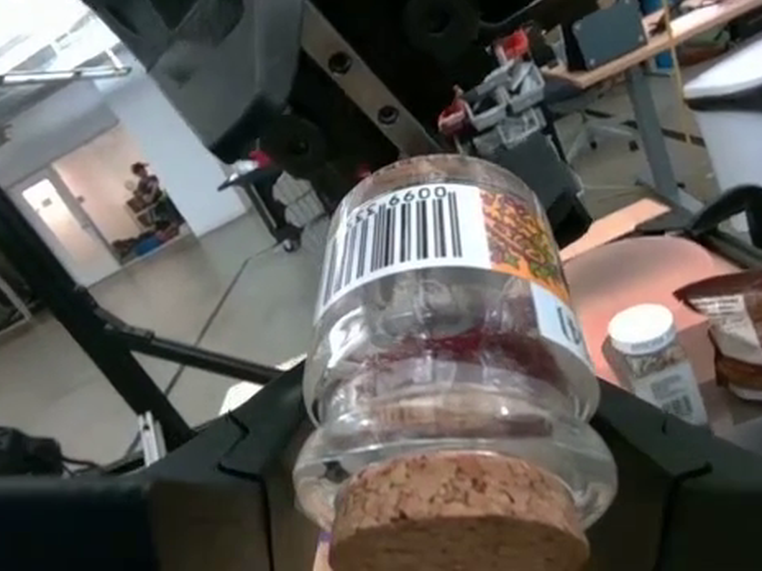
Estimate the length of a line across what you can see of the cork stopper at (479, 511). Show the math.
Actual size ≈ 2.8 cm
Edges: (337, 511), (575, 511)
Size in pixels = 575 − 337 = 238 px
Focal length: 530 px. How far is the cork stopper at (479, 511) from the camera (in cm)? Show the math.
Depth = focal length × actual size / size in pixels = 530 × 2.8 / 238 = 6.2 cm
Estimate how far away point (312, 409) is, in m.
0.077
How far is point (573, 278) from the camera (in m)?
0.607
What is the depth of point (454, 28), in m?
0.151
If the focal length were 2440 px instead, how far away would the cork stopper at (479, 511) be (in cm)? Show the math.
Depth = focal length × actual size / size in pixels = 2440 × 2.8 / 238 = 28.7 cm
